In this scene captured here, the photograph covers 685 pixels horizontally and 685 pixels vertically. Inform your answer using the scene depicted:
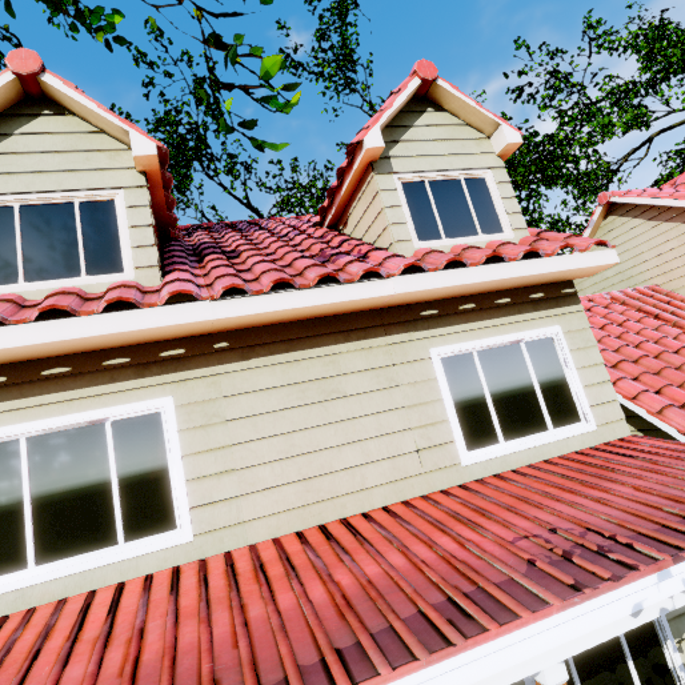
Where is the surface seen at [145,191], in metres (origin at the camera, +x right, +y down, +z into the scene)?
(-2.27, -1.74, 4.71)

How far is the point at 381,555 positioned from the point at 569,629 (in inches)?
54.0

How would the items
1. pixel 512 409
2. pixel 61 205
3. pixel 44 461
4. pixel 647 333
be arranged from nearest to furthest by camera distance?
1. pixel 44 461
2. pixel 61 205
3. pixel 512 409
4. pixel 647 333

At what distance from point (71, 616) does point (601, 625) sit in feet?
12.6

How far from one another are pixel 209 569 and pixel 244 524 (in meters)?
0.52

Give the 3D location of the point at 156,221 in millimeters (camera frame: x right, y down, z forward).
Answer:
(-2488, -1609, 5476)

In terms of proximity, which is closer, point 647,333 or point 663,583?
point 663,583

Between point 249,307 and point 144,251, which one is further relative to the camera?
point 144,251

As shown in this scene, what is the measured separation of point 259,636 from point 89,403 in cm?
263

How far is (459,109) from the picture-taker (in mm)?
6312

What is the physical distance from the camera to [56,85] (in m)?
4.42

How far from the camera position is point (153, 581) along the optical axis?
368 cm

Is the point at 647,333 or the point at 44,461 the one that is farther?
the point at 647,333

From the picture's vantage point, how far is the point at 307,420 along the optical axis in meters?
4.61

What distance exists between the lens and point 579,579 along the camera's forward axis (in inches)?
119

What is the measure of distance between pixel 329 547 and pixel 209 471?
1363 mm

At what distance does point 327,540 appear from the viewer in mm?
4037

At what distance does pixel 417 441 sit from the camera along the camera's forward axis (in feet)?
16.2

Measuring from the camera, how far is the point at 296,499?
4.38 metres

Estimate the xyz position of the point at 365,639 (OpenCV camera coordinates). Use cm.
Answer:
(13, 180, 265)

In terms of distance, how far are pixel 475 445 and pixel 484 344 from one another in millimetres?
1265

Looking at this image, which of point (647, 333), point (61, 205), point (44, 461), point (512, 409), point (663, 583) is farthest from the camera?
point (647, 333)

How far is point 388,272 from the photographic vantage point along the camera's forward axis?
4.83 meters
